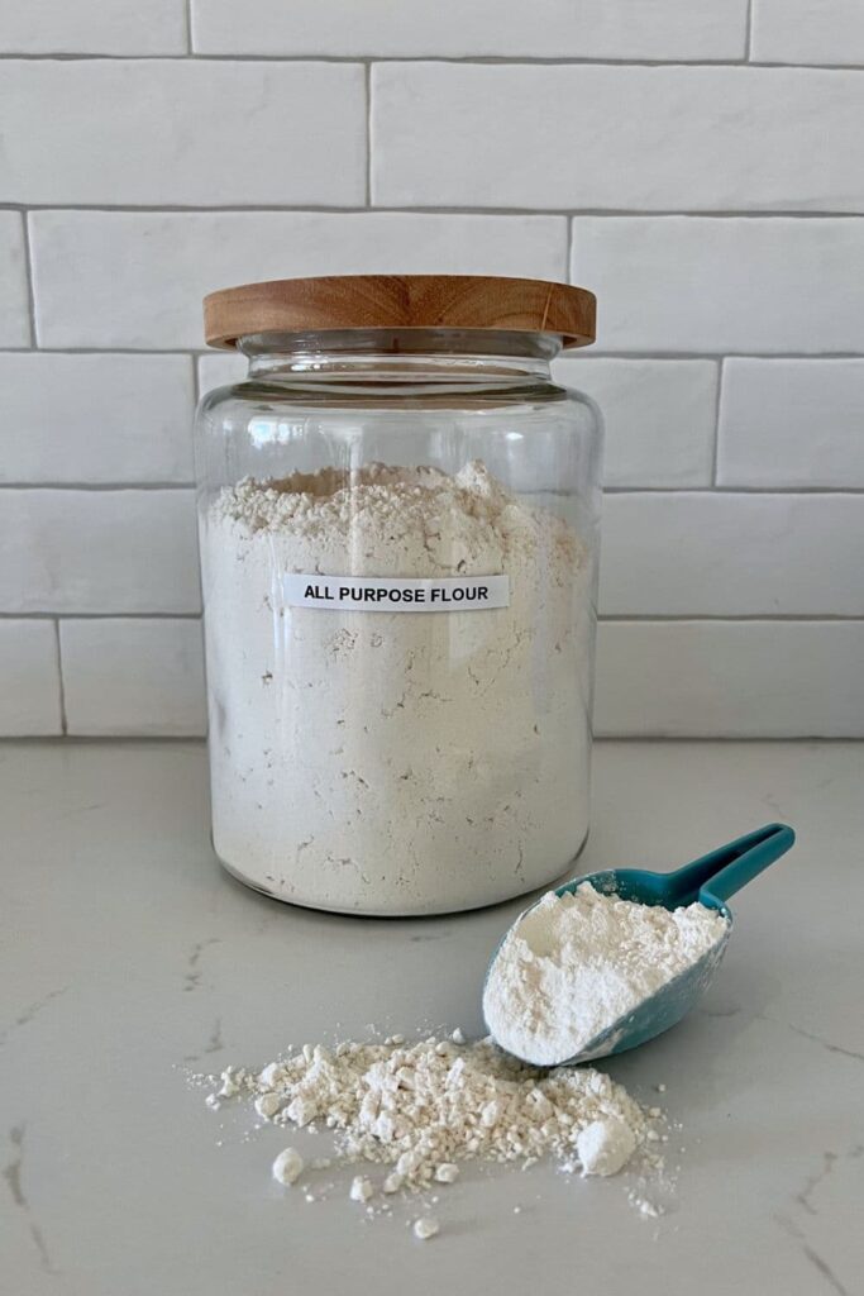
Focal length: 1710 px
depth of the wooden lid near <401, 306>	0.637 m
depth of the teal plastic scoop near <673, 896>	0.700 m
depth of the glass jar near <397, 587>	0.672 m
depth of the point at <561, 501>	0.727 m
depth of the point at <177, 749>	0.946 m
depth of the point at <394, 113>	0.858 m
